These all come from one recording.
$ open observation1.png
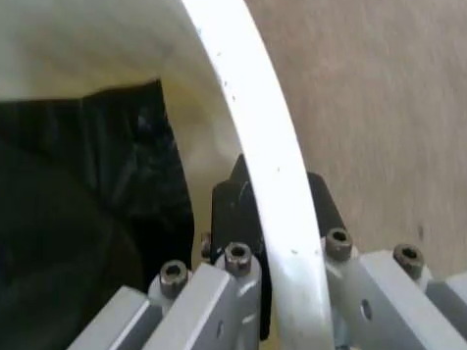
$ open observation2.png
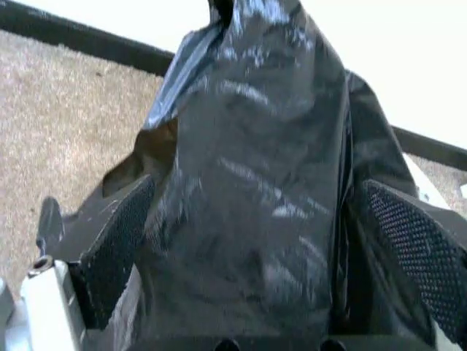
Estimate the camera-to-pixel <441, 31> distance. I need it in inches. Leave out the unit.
15.2
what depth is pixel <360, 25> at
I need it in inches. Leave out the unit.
15.4
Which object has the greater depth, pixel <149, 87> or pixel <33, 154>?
pixel <149, 87>
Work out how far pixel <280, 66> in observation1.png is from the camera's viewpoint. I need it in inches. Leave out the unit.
16.2
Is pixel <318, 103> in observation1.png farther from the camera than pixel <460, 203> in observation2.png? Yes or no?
no
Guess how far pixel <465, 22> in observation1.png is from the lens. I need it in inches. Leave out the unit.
15.2
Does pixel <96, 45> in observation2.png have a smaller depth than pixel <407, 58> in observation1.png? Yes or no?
no
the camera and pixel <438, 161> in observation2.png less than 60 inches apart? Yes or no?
yes
